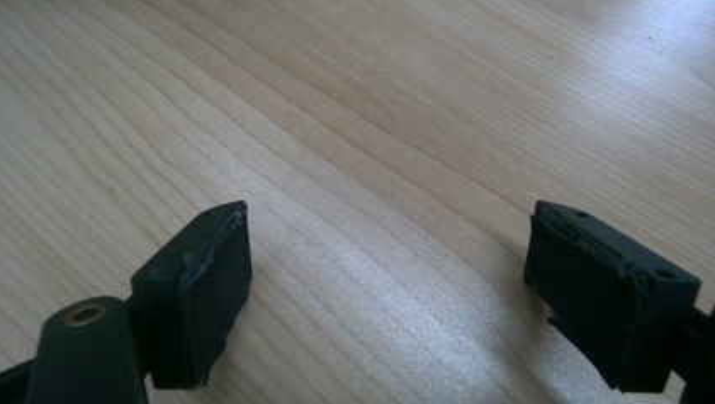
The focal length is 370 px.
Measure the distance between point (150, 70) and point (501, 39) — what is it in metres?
0.14

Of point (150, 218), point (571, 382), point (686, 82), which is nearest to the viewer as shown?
point (571, 382)

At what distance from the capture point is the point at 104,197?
11.6 centimetres

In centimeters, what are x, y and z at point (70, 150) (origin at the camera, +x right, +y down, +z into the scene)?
(-9.9, -1.8, 12.5)

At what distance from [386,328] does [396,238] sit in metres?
0.03

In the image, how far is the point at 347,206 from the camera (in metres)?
0.11

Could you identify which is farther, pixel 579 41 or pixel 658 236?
pixel 579 41

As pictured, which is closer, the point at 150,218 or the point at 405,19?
the point at 150,218

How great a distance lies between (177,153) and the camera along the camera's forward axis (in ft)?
0.41

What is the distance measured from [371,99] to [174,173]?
7.3 cm

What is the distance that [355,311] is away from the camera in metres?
0.10

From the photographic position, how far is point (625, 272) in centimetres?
6.2

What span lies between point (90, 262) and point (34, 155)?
51 mm

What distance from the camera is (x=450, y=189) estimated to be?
0.383 feet

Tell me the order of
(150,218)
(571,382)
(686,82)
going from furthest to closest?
(686,82) → (150,218) → (571,382)

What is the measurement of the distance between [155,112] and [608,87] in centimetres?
16.8

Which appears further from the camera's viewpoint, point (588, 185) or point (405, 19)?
point (405, 19)

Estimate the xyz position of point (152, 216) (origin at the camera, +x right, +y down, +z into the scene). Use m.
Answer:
(-0.063, 0.004, 0.113)

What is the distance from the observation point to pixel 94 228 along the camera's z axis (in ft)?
0.36

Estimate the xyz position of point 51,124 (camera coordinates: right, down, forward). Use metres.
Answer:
(-0.110, -0.028, 0.131)

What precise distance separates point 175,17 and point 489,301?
16.8 cm

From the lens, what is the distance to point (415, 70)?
0.467ft

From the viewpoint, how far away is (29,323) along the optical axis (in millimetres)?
98
